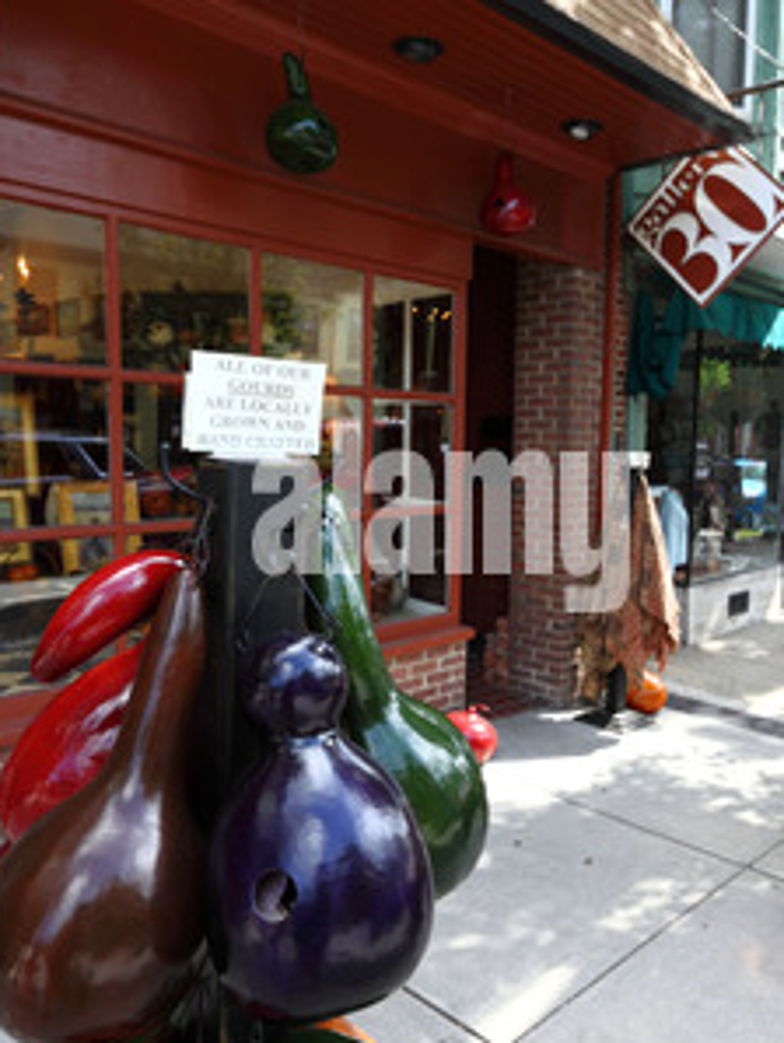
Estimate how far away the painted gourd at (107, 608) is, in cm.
104.9
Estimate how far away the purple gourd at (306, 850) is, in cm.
85.1
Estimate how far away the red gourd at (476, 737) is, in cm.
292.0
